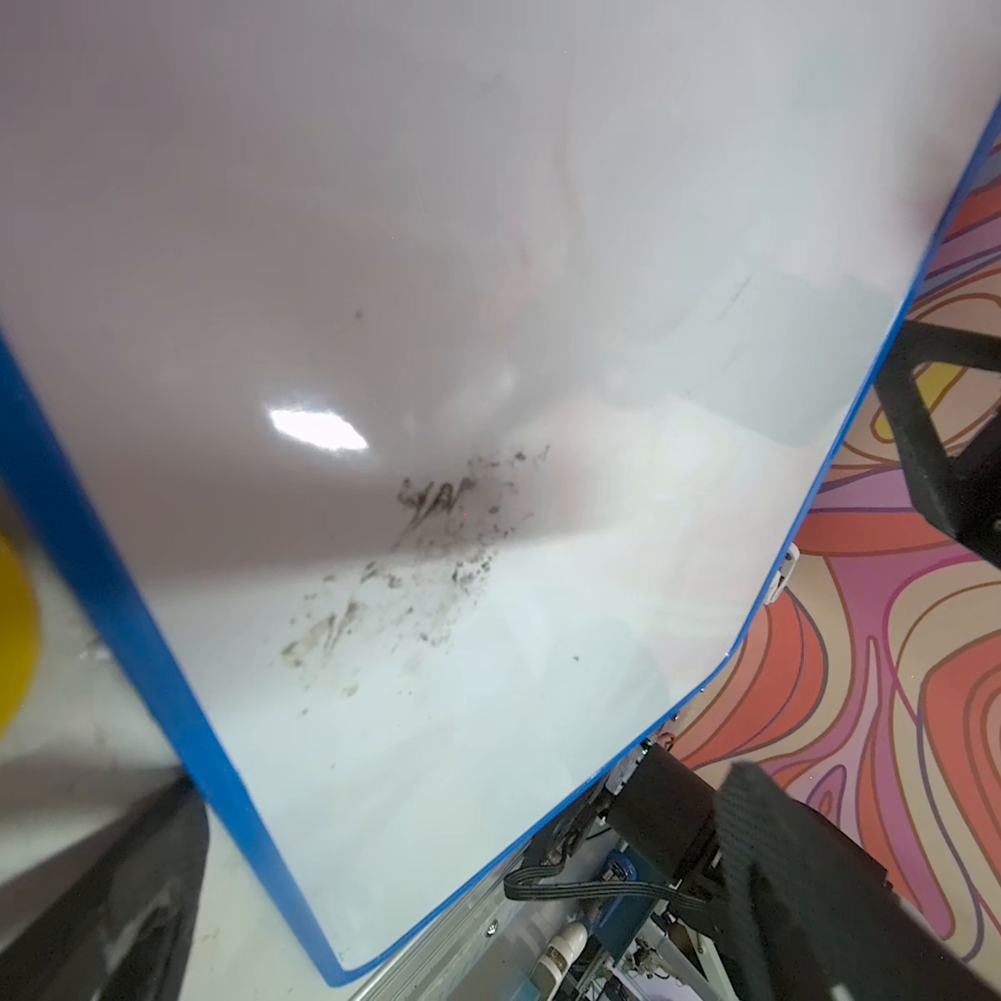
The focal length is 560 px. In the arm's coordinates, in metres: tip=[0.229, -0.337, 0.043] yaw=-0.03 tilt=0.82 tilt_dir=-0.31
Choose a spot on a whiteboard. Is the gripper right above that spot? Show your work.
Whiteboard: pixel (332, 260)
Spot straight below the gripper: (343, 703)
Offset right in the image ≈ 0.007 m
Offset up in the image ≈ 0.078 m
Image right, in the arm's axes = (cos(yaw), sin(yaw)) = (cos(-0.03), sin(-0.03)) = (1.000, -0.030)
Image up, in the arm's axes = (-sin(yaw), cos(yaw)) = (0.030, 1.000)
Move = offset right * image right + offset up * image up = 0.007 * (1.000, -0.030) + 0.078 * (0.030, 1.000) = (0.009, 0.078) m
Goal = tip + move = (0.229, -0.337) + (0.009, 0.078) = (0.238, -0.259) m
Distance to move = sqrt(0.009^2 + 0.078^2) = 0.079 m
Lined up (within 0.02 m)? 0.079 >= 0.02, so no
